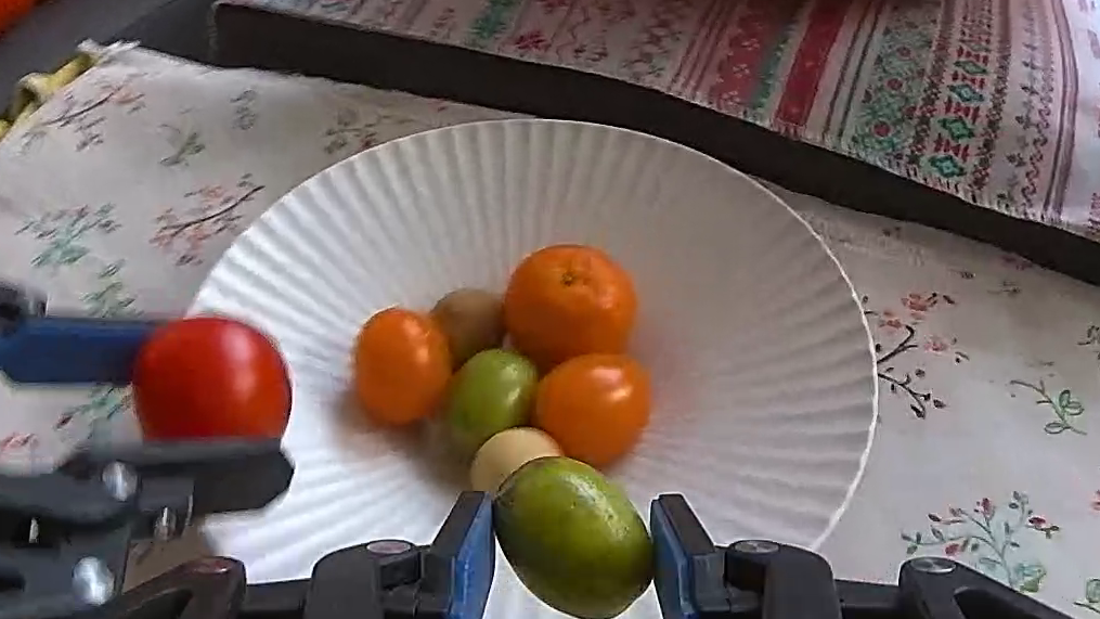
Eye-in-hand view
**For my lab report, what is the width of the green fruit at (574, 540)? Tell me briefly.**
Something like 3.0 cm.

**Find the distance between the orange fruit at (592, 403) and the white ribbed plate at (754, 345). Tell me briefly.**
5.8 cm or so.

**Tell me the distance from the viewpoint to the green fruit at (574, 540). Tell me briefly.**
That's 13.0 cm.

